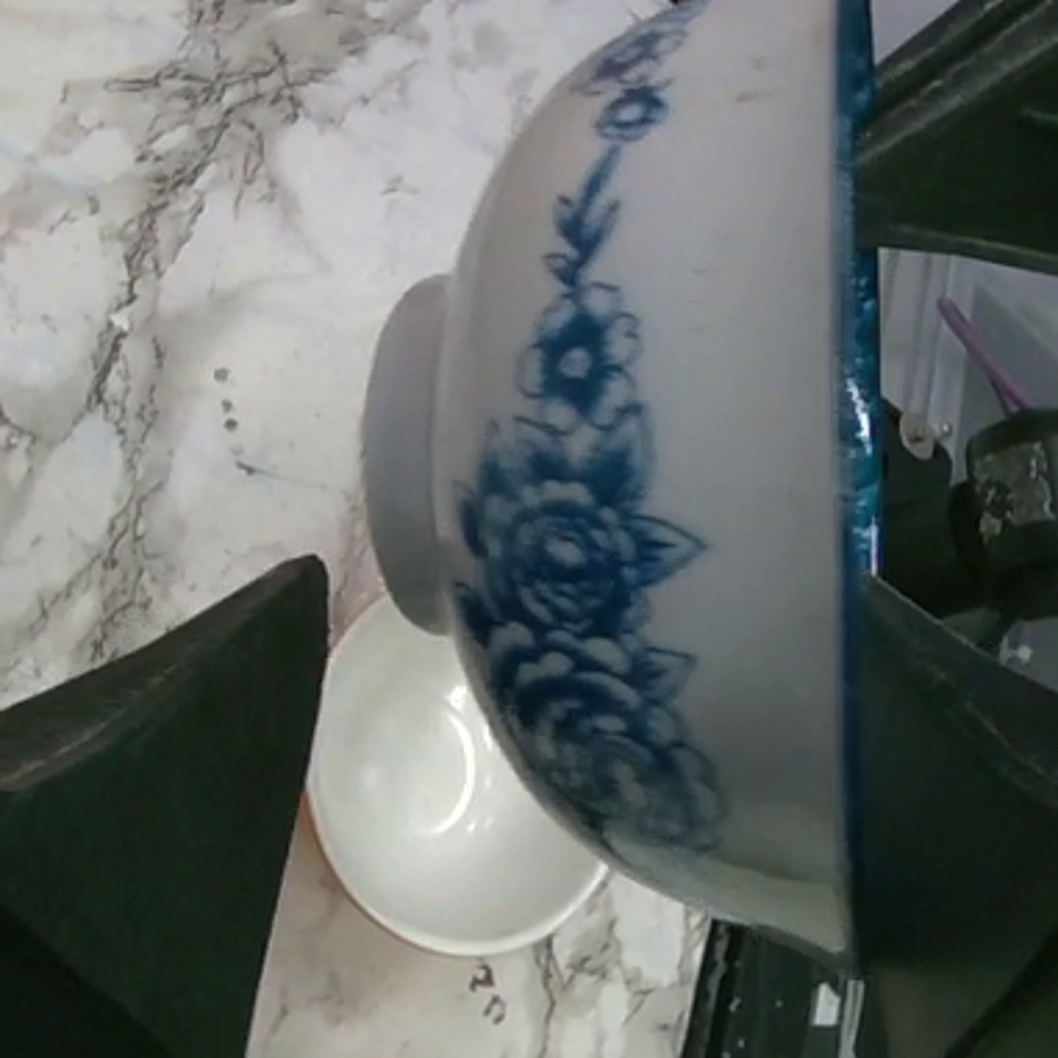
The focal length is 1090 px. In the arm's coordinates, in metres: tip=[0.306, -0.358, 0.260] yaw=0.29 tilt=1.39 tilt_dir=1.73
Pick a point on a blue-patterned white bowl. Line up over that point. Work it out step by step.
Blue-patterned white bowl: pixel (620, 415)
Going straight down, the gripper lands at: (118, 813)
Gap right in the picture: about -0.022 m (measured in the arm's xy plane; from this camera angle, the point appears right of the landing spot)
Gap up in the picture: about 0.001 m
Picture right, in the arm's axes = (cos(yaw), sin(yaw)) = (cos(0.29), sin(0.29)) = (0.958, 0.286)
Picture up, in the arm's axes = (-sin(yaw), cos(yaw)) = (-0.286, 0.958)
Move = gap right * picture right + gap up * picture up = -0.022 * (0.958, 0.286) + 0.001 * (-0.286, 0.958) = (-0.021, -0.005) m
New position = tip + move = (0.306, -0.358) + (-0.021, -0.005) = (0.285, -0.363) m
Distance to move = sqrt((-0.021)^2 + (-0.005)^2) = 0.022 m
Lined up to begin with (within 0.02 m)? 0.022 >= 0.02, so no
